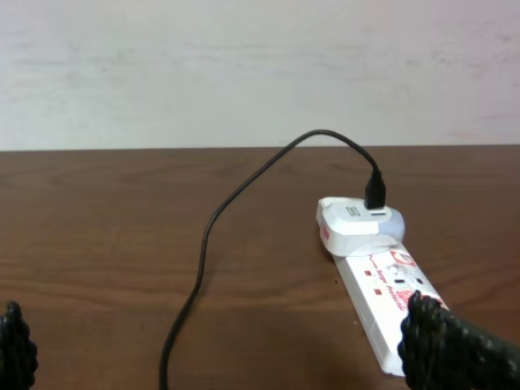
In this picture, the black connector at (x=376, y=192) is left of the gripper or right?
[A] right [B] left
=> A
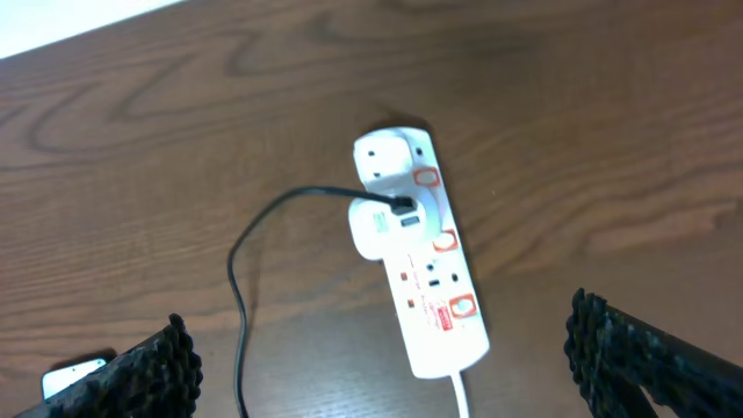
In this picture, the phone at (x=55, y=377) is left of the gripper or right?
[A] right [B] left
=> B
